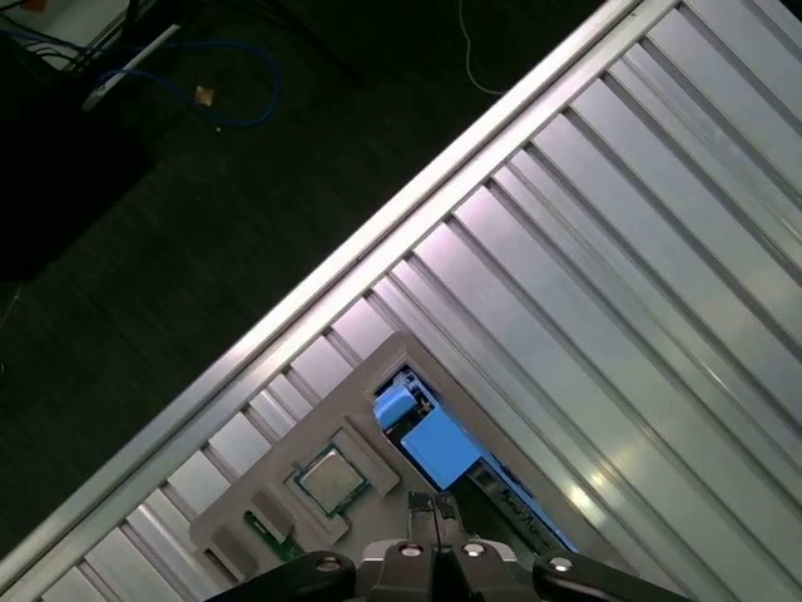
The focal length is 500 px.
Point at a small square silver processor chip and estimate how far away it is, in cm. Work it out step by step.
Pixel: (332, 482)
Endpoints: (313, 462), (350, 499)
Size in pixels = sqrt((350 - 313)^2 + (499 - 462)^2) = 52 px
Actual size: about 3.5 cm
Distance from the camera = focal length * actual size / size in pixels = 500 * 3.5 / 52 = 33.7 cm
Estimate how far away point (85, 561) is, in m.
0.347
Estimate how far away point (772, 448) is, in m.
0.351
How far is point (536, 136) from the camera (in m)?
0.360
